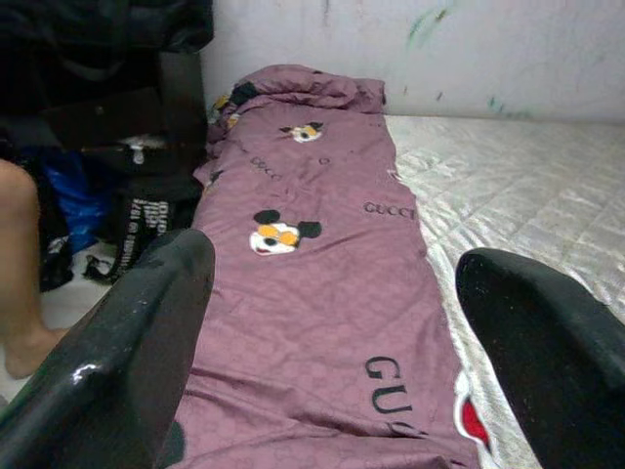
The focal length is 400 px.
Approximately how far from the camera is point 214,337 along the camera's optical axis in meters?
0.51

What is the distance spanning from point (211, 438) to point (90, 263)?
3.145ft

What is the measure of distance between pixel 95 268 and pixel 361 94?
94.7 cm

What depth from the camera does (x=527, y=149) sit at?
1138mm

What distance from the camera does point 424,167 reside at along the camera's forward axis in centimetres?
100.2

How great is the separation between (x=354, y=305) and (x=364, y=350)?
8.1cm

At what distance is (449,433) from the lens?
1.356ft

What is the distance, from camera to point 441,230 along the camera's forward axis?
77.5 centimetres

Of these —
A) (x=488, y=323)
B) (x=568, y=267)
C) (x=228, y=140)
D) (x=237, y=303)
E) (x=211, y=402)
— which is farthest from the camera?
(x=228, y=140)

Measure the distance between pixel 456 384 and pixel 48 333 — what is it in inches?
34.85

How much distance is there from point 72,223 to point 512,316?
1.34 meters

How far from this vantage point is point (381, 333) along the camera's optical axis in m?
0.53

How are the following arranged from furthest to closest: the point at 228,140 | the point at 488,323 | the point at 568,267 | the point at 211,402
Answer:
the point at 228,140 > the point at 568,267 > the point at 211,402 > the point at 488,323

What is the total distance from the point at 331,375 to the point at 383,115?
93.0cm

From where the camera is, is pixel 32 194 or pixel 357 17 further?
pixel 357 17

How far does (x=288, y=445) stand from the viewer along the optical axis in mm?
372

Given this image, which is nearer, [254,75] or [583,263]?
[583,263]

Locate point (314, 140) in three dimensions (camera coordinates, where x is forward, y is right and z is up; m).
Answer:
(1.044, 0.002, 0.247)

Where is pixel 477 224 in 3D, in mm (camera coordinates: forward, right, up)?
(797, 329, 20)

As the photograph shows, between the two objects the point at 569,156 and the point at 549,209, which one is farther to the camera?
the point at 569,156

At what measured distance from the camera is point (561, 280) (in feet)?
0.24

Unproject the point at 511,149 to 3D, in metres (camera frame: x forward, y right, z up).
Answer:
(1.139, 0.569, 0.245)

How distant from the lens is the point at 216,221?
29.63 inches
